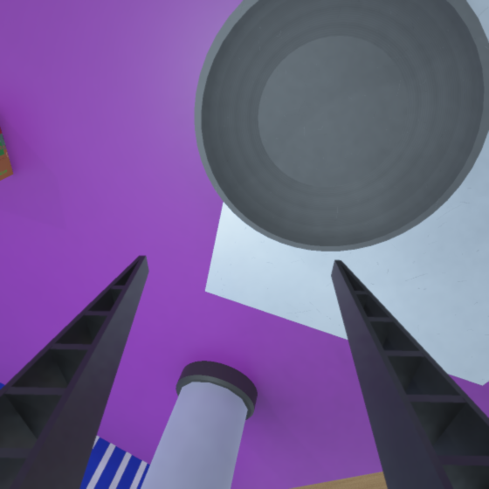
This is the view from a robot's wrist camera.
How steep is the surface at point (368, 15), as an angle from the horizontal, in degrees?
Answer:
40
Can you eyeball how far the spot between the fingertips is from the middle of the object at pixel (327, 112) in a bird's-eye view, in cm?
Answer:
5
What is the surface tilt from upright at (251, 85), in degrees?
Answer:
52
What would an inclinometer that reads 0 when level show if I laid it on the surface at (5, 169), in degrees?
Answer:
90
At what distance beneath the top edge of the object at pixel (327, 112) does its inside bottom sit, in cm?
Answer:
3
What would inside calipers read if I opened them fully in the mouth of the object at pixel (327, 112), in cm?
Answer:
12
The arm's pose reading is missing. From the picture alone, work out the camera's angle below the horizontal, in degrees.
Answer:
52
